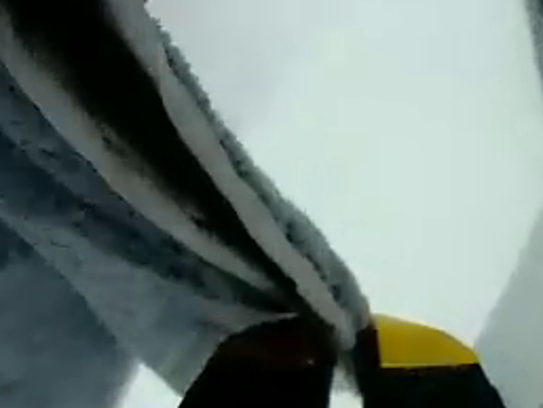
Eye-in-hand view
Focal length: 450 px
- pixel (518, 404) depth from viewpoint (cm): 191.6
- closer: pixel (461, 161) or pixel (425, 313): pixel (461, 161)
- pixel (510, 375) depth (from camera) (cm): 201.1
- pixel (282, 123) distance to camera (cm): 25.8
- pixel (328, 223) depth estimate (cm): 31.9
- range pixel (489, 161) to pixel (510, 375) (cm): 205.9
